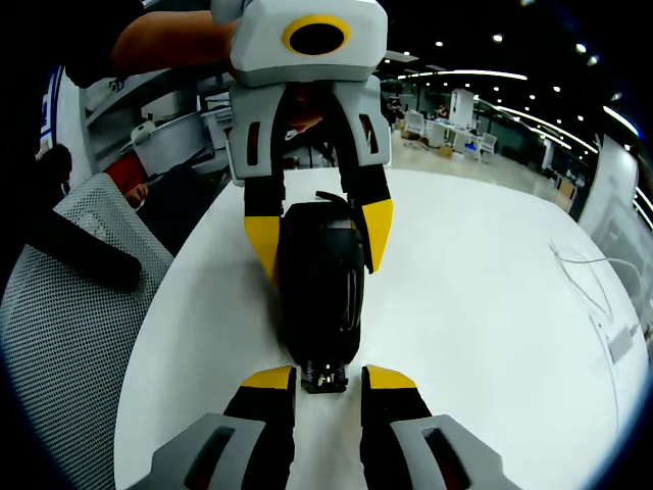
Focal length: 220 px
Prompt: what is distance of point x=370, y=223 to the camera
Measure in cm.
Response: 12.7

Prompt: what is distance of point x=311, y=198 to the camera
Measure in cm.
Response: 32.5

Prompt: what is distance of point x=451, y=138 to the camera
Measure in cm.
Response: 299.5

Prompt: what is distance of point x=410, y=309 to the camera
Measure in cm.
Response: 16.5

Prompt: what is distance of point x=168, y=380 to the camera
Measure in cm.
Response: 11.1

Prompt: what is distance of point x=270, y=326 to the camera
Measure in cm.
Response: 15.8

